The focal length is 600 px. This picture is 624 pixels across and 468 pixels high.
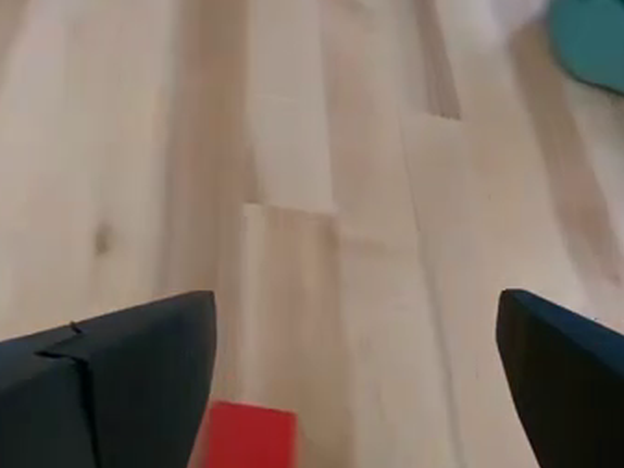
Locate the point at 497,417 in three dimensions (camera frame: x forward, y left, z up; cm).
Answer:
(25.9, -7.9, -7.8)

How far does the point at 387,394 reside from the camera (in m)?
0.247

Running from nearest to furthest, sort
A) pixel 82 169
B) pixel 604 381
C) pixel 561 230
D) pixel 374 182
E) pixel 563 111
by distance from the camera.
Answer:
pixel 604 381
pixel 82 169
pixel 374 182
pixel 561 230
pixel 563 111

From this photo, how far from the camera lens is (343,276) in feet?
0.880

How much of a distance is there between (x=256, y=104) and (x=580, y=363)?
0.245m

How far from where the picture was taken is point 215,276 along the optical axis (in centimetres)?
24.6

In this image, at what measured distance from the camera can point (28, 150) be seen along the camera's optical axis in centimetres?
24.5

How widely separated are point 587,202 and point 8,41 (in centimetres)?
32.1

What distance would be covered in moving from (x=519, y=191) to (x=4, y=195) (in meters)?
0.260

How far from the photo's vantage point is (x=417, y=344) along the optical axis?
0.264 metres

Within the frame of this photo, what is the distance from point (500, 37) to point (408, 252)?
8.16 inches

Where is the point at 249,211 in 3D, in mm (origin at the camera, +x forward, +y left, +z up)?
(268, 28, 10)

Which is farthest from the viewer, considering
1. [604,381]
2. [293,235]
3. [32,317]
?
[293,235]

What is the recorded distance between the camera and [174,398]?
81 mm

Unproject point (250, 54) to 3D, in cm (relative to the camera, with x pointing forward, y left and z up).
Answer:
(31.8, 3.3, 9.6)

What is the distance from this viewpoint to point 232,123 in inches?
11.42

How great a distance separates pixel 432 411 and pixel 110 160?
0.172m

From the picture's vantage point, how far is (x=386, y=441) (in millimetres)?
236

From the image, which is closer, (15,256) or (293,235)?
(15,256)

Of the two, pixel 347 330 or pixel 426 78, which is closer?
pixel 347 330

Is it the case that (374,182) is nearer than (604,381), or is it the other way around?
(604,381)

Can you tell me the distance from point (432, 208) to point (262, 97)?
10.4 cm

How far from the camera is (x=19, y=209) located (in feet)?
0.759
